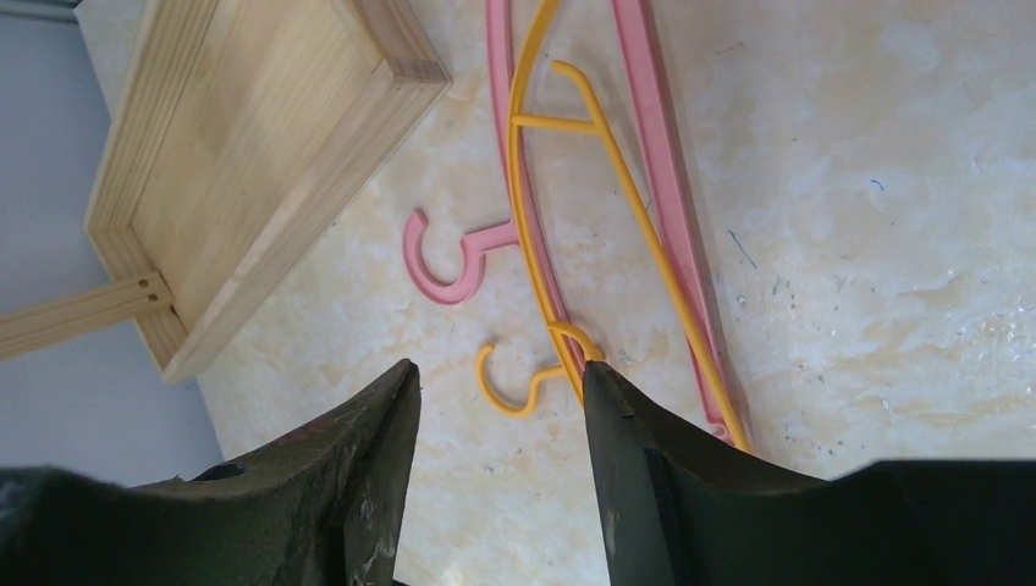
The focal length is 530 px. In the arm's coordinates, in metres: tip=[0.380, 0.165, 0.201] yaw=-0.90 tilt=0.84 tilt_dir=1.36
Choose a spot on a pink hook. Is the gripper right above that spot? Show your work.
Pink hook: pixel (497, 237)
Spot straight below the gripper: (694, 266)
Offset right in the image ≈ -0.136 m
Offset up in the image ≈ 0.004 m
Image right, in the arm's axes = (cos(yaw), sin(yaw)) = (cos(-0.90), sin(-0.90)) = (0.622, -0.783)
Image up, in the arm's axes = (-sin(yaw), cos(yaw)) = (0.783, 0.622)
Move = offset right × image right + offset up × image up = -0.136 × (0.622, -0.783) + 0.004 × (0.783, 0.622) = (-0.081, 0.109) m
Target = tip + move = (0.380, 0.165) + (-0.081, 0.109) = (0.299, 0.274) m
Distance to move = √((-0.081)² + 0.109²) = 0.136 m
Lined up (within 0.02 m)? 0.136 ≥ 0.02, so no
